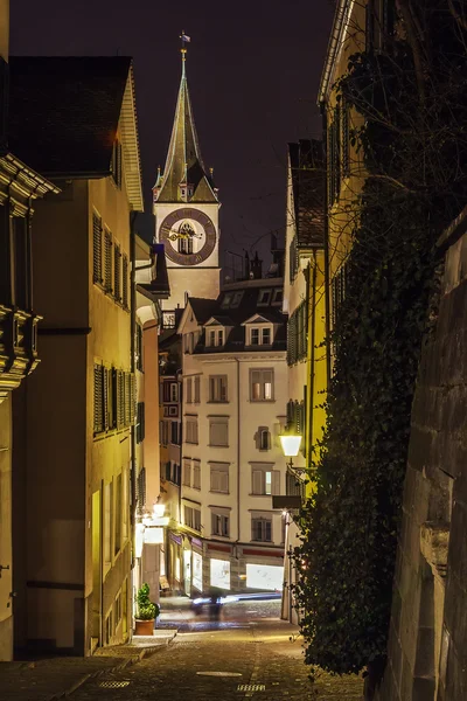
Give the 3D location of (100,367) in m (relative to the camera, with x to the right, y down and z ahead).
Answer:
(-2.60, 0.33, 21.67)

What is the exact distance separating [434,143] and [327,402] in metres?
3.05

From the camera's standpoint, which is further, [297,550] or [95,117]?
[95,117]

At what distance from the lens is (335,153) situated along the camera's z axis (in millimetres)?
16359

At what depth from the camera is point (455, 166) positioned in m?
8.96

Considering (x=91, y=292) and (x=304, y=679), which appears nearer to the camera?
(x=304, y=679)

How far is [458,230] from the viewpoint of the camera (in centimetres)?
713

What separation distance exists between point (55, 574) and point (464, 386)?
46.9 feet

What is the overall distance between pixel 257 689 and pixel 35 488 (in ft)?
24.3

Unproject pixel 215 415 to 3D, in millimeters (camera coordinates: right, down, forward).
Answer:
(-957, 3427, 58344)

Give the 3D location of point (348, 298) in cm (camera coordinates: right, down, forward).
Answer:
(102, -46, 978)

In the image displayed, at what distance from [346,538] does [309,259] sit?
52.5 feet

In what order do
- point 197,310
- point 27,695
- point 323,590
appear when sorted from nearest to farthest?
point 323,590
point 27,695
point 197,310

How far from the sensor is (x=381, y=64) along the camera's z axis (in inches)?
414

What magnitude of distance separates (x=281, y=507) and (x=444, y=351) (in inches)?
544

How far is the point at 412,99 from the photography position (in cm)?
940

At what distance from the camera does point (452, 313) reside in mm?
7117

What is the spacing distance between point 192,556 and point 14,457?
42.7 m

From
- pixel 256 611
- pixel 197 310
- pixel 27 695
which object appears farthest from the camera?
pixel 197 310

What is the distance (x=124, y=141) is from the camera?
1051 inches

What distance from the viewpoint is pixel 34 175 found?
15180 mm

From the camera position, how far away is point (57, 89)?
2147 cm
